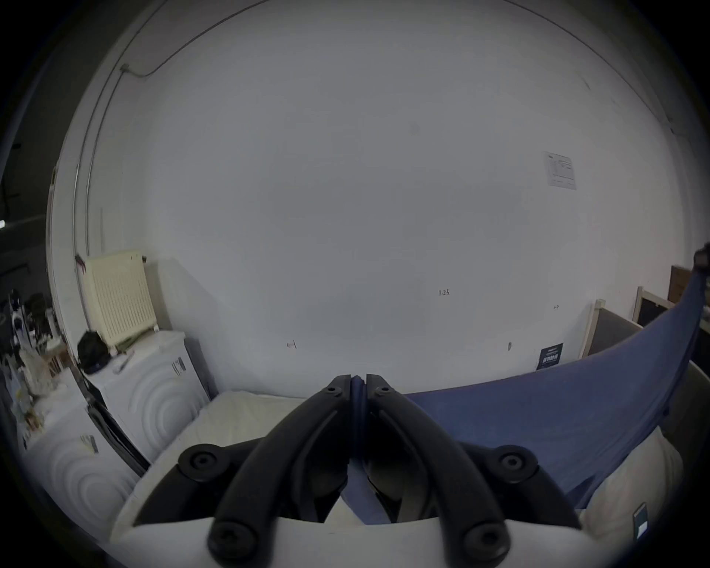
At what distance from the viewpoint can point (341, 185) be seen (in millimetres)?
709

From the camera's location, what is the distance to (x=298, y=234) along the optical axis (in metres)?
0.767

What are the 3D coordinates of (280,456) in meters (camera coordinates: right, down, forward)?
(-0.022, 0.050, 0.045)

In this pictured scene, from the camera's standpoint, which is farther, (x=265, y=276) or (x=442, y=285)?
(x=265, y=276)

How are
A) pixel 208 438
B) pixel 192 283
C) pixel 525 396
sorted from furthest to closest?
pixel 192 283 > pixel 525 396 > pixel 208 438

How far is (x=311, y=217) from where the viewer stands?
74.7 centimetres

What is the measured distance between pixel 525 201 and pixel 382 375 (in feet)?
3.131

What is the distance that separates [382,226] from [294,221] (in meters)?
0.331

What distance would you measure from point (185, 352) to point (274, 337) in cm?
53.4

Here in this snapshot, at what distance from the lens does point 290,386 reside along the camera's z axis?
0.931m

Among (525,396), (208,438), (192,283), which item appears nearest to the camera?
(208,438)

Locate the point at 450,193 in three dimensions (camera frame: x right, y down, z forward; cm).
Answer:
(34.7, -33.3, 66.9)

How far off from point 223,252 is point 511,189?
4.103 feet

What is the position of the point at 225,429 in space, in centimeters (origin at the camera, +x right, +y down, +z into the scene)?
(-53.3, 59.7, 62.1)

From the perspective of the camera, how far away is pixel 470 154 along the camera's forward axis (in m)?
0.622

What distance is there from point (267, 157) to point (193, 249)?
58.4cm

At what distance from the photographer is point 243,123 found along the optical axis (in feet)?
2.221

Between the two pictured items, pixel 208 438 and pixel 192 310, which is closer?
pixel 208 438

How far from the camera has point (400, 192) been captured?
691mm

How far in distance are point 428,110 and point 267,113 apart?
67.0cm

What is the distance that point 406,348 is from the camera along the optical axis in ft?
2.664

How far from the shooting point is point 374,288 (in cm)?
77.7

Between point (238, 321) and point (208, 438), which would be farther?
point (238, 321)
